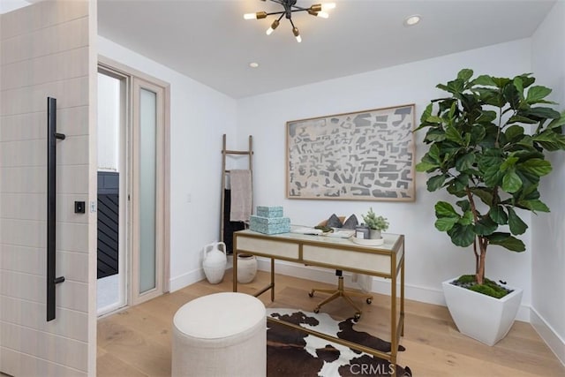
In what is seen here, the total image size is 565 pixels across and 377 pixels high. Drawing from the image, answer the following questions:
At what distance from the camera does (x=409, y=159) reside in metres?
2.72

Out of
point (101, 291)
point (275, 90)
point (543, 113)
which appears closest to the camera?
point (543, 113)

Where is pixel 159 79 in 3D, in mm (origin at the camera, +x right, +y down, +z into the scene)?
(-1352, -1192, 2793)

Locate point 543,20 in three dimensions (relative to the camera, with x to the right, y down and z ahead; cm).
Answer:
(209, -134, 204)

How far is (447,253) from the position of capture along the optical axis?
2.59 metres

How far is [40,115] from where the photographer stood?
4.87 ft

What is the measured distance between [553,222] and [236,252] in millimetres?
2510

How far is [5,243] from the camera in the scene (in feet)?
5.13

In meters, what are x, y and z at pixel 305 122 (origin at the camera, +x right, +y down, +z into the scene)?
(0.31, -0.87, 3.33)

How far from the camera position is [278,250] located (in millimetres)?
2000

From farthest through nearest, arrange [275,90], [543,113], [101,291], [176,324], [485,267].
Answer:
1. [275,90]
2. [101,291]
3. [485,267]
4. [543,113]
5. [176,324]

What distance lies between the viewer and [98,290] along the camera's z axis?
2.90 metres

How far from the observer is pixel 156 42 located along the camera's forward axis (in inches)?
94.0

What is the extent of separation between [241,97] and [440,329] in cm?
365

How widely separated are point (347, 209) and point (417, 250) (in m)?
0.85

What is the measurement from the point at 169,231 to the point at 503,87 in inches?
131

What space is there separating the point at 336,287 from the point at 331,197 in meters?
1.09

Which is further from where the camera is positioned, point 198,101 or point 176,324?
point 198,101

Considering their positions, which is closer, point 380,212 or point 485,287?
point 485,287

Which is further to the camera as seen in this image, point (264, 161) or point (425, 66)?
point (264, 161)

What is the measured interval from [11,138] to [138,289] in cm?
172

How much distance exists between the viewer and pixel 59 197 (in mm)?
1420

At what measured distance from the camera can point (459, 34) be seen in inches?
87.6
